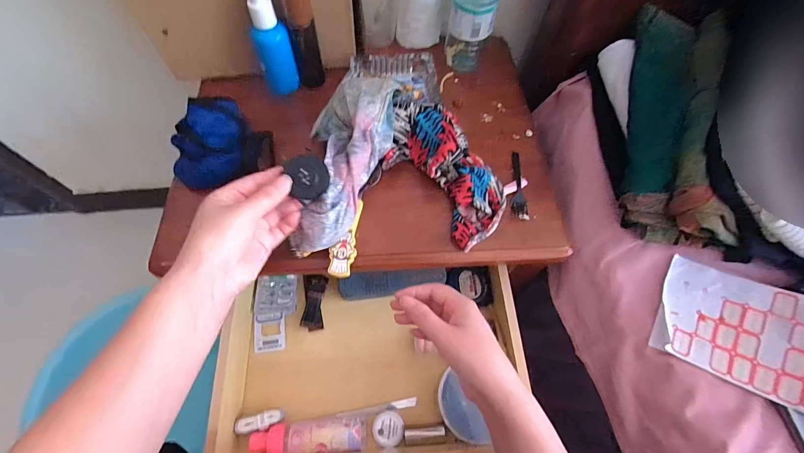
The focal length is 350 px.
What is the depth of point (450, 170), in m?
0.40
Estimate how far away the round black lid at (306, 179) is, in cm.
34.5
